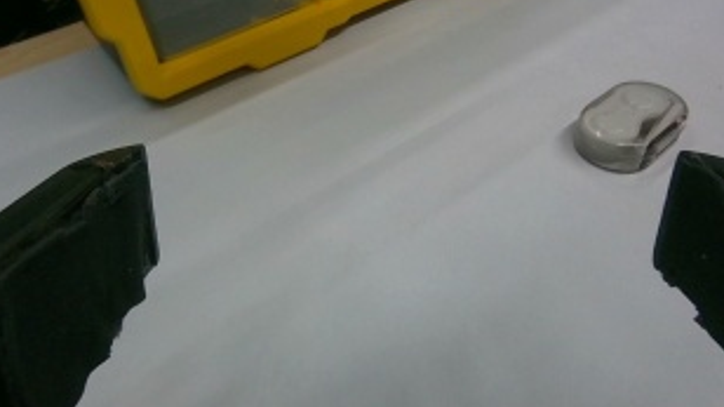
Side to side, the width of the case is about 43 millimeters.
